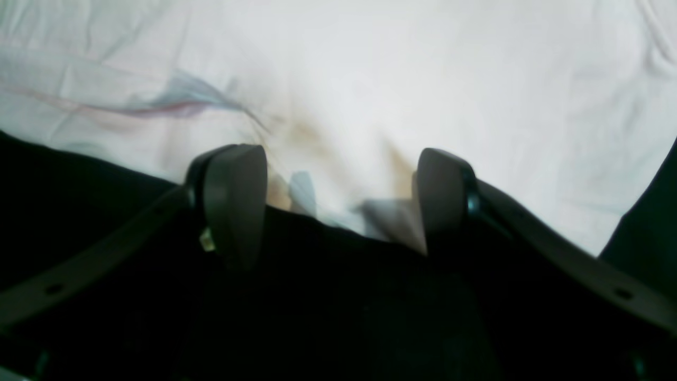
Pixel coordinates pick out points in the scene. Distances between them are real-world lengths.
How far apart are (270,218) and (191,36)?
0.129 metres

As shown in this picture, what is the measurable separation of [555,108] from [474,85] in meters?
0.042

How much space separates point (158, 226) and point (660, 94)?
219mm

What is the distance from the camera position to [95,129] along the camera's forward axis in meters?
0.206

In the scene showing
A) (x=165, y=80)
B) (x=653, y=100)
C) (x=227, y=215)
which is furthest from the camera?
(x=165, y=80)

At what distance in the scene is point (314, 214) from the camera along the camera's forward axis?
0.608ft

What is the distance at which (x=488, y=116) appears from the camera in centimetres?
15.6

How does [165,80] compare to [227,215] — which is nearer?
[227,215]

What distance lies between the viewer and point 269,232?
0.194 m

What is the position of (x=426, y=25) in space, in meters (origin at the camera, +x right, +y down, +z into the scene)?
(0.048, -0.090, 0.157)

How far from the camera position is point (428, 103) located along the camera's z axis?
162 mm

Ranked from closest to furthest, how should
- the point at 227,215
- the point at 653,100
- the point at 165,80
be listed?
the point at 227,215
the point at 653,100
the point at 165,80

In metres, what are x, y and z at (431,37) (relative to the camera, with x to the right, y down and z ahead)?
(0.050, -0.084, 0.158)

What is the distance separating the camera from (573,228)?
0.154m

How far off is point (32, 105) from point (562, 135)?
358 mm

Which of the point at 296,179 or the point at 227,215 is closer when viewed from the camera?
the point at 227,215

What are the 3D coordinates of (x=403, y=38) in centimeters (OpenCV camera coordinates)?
(3.6, -8.4, 16.1)

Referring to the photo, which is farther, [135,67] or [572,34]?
[135,67]

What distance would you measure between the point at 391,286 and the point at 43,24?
1.040 feet

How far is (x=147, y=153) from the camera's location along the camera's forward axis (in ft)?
0.666

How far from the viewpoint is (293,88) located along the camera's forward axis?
0.581ft

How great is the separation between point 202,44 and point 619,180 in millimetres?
252

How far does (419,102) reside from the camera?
0.534 feet
